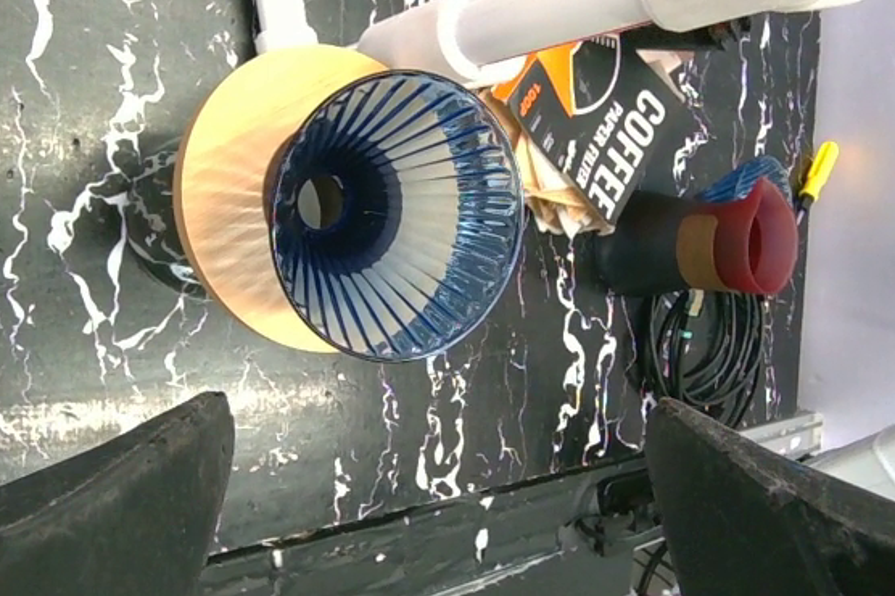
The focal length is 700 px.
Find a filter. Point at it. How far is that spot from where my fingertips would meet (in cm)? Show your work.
Where the fingertips would meet: pixel (436, 409), depth ~ 14.9 cm
Filter: pixel (396, 182), depth ~ 28.8 cm
Forward = object depth - fingertip depth = 28.8 - 14.9 = 13.9 cm
Right of the fingertips ~ -1.9 cm
Down from the fingertips ~ -7.7 cm
Distance = sqrt(forward**2 + right**2 + down**2) = sqrt(13.9**2 + (-1.9)**2 + (-7.7)**2) = 16.0 cm
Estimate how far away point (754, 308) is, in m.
0.70
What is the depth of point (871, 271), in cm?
75.8
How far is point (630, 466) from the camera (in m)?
0.63
